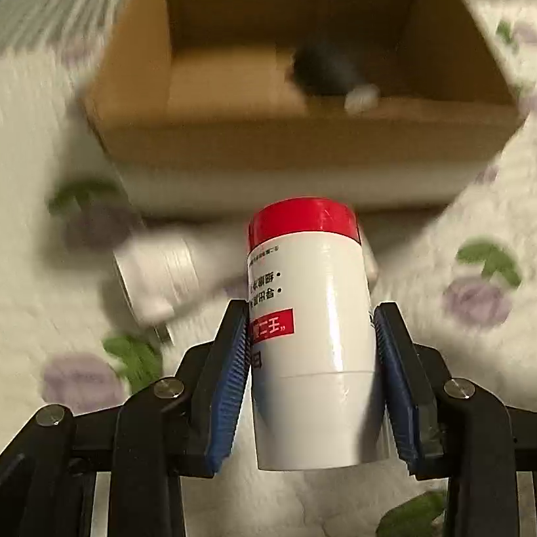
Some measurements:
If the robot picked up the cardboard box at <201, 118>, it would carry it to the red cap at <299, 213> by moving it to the right in the frame.
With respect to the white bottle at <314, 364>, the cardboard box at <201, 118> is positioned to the left in the frame.
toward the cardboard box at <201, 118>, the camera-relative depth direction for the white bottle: farther
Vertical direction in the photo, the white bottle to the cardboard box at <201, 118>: up.
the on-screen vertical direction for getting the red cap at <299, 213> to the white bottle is down
